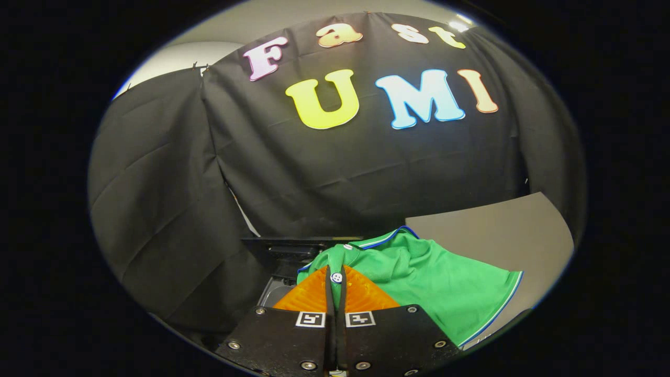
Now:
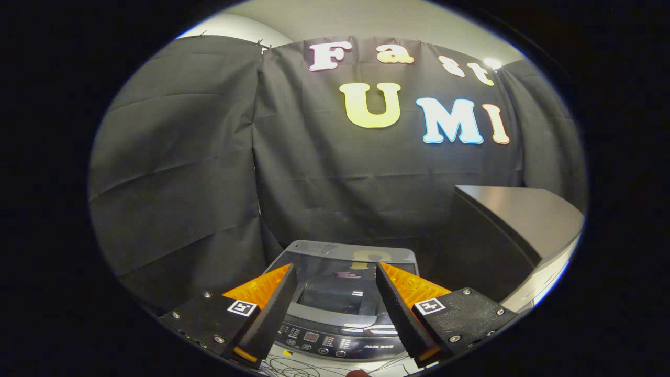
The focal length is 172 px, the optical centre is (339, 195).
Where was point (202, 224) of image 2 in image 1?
[210, 259]
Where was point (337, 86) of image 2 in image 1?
[283, 90]
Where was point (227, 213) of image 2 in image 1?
[227, 243]
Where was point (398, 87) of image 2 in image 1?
[350, 72]
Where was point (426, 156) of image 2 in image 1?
[400, 144]
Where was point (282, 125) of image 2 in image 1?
[242, 149]
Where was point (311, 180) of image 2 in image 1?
[288, 194]
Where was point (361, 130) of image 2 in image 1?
[322, 133]
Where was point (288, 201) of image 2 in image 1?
[274, 218]
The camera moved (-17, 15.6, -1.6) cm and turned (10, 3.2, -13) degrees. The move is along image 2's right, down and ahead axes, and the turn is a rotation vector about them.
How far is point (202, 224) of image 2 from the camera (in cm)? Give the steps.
In image 1: (210, 259)
Lens distortion: too large to triangulate
Depth by eye ≈ 51.1 cm
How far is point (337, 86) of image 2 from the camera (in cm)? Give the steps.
In image 1: (283, 90)
Lens distortion: too large to triangulate
Depth by eye ≈ 72.1 cm
